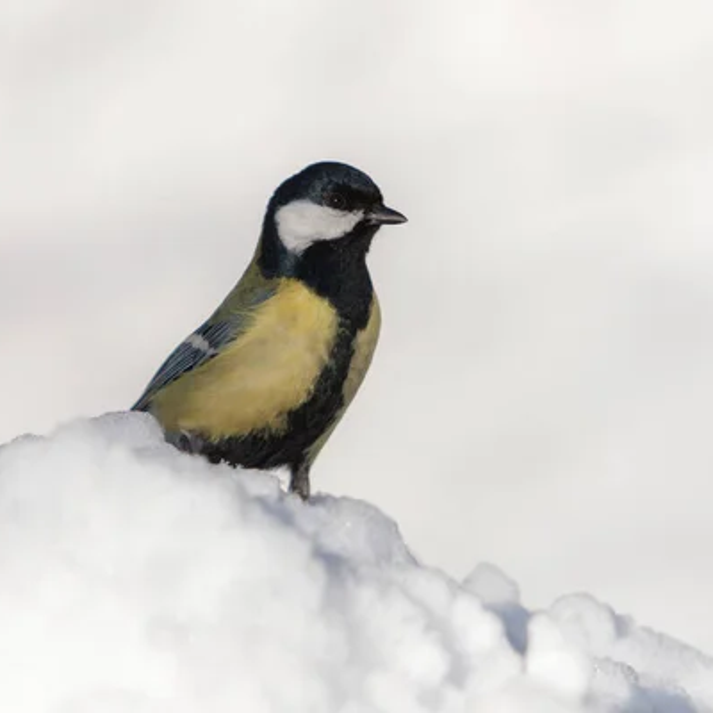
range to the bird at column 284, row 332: 23 in
